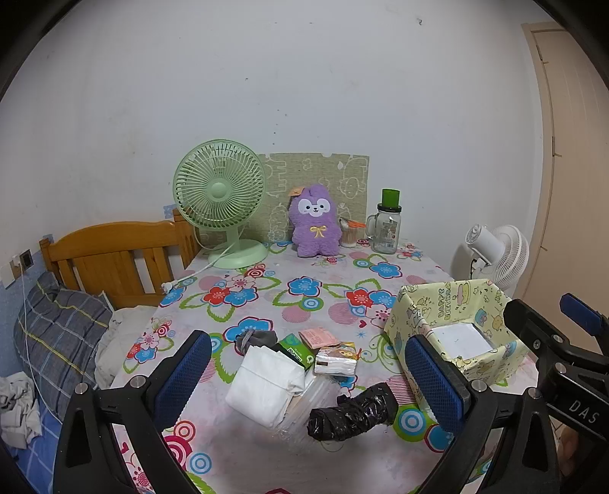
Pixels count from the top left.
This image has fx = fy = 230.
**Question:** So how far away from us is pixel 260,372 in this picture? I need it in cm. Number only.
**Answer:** 24.7

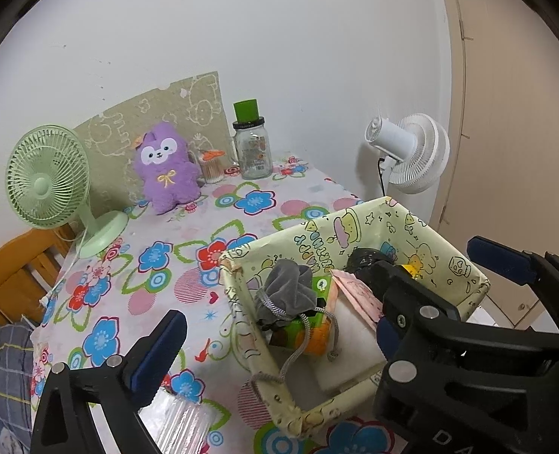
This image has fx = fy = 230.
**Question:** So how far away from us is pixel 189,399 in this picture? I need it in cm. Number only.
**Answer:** 17.7

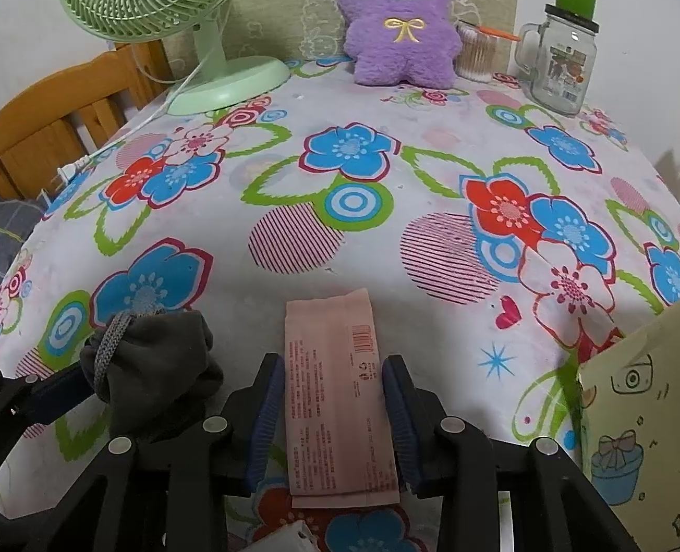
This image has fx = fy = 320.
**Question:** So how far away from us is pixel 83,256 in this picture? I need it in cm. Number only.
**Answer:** 18.4

